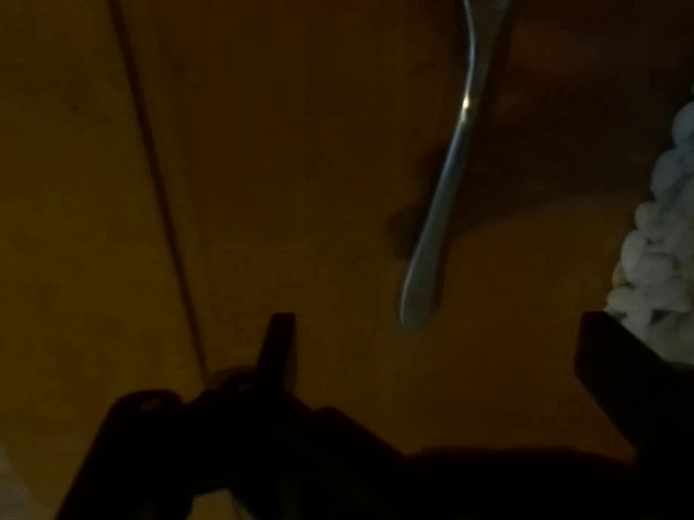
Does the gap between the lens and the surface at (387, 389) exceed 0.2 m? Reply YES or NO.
YES.
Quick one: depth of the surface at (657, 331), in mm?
Estimated at 218 mm.
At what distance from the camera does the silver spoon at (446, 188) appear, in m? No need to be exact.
Approximately 0.19 m.
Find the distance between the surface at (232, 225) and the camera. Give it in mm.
179 mm.
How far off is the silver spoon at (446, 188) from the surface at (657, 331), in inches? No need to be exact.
About 4 in.
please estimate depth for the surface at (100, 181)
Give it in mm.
It's 159 mm away.
